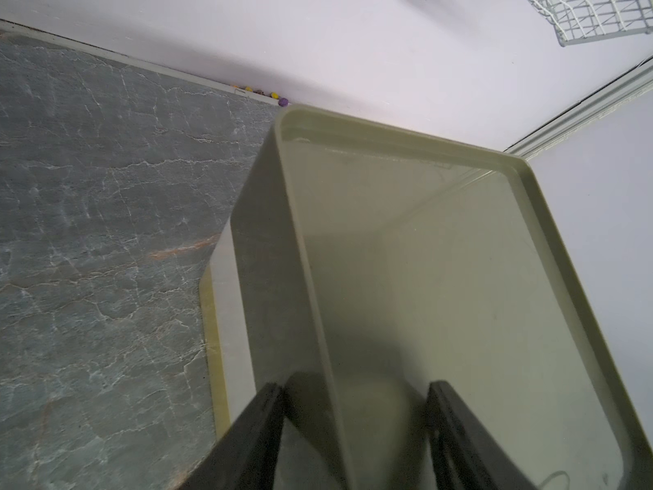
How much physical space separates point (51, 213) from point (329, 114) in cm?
25.3

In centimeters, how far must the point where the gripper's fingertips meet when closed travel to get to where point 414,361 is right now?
2.8

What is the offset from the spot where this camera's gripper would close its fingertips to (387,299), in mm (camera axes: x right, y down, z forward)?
(16, -29, 11)

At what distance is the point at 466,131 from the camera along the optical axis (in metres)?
0.587

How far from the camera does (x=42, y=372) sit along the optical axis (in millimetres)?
205

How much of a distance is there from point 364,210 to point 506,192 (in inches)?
4.73

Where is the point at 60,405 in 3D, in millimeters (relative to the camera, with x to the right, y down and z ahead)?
(-180, 102, 204)

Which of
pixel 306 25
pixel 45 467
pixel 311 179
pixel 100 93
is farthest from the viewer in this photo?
pixel 306 25

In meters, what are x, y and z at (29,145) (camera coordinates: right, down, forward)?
(-0.237, -0.075, 0.241)

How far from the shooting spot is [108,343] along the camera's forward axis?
225 millimetres

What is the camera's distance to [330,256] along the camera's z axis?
102 mm

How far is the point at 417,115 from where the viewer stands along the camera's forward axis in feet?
1.662

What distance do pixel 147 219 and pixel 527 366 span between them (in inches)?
11.96

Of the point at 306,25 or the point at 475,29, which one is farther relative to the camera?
the point at 475,29

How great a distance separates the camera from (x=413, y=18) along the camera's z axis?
1.078 ft

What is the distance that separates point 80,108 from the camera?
0.873 feet

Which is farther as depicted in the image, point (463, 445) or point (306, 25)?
point (306, 25)

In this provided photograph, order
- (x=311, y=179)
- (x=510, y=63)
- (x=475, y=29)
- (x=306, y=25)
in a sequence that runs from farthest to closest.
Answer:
1. (x=510, y=63)
2. (x=475, y=29)
3. (x=306, y=25)
4. (x=311, y=179)

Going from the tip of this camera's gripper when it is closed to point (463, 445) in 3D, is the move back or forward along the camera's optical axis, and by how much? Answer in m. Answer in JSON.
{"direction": "back", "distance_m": 0.032}

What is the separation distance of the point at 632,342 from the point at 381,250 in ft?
2.363

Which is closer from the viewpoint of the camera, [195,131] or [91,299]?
[91,299]

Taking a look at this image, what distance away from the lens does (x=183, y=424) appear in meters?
0.229

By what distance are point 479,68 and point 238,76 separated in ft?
1.217

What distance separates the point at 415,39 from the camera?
0.355 m

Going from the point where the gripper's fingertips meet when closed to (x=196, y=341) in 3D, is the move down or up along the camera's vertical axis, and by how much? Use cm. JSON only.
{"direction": "down", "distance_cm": 2.9}

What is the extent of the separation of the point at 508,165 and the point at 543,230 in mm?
48

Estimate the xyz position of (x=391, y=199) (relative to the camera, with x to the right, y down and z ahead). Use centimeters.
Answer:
(3.0, -2.0, 12.2)
